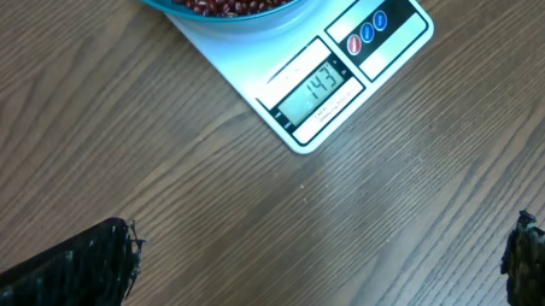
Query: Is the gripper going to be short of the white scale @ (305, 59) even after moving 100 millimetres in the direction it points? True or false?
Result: True.
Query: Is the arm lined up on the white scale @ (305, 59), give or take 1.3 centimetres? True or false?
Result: False.
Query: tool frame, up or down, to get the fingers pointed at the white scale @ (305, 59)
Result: Down.
